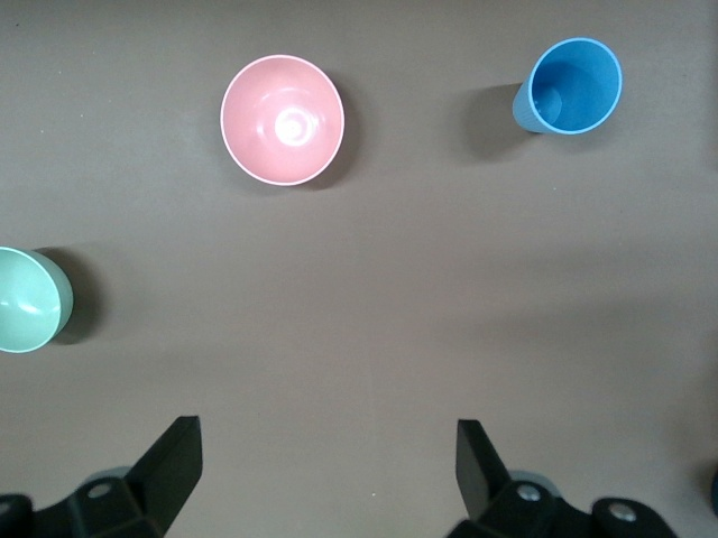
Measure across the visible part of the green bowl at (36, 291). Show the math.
Real size ≈ 12.4 cm
Edge pixels: (36, 252), (36, 349)
Size in the image = 349 − 252 = 97 px
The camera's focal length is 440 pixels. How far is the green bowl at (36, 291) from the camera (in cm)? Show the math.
Distance from the camera = focal length × real size / size in the image = 440 × 12.4 / 97 = 56.2 cm
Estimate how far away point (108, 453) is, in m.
0.62
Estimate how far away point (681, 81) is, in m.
0.48
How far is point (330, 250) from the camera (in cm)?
54.1
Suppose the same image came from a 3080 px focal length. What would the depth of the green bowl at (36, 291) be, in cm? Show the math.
Distance from the camera = focal length × real size / size in the image = 3080 × 12.4 / 97 = 393.7 cm
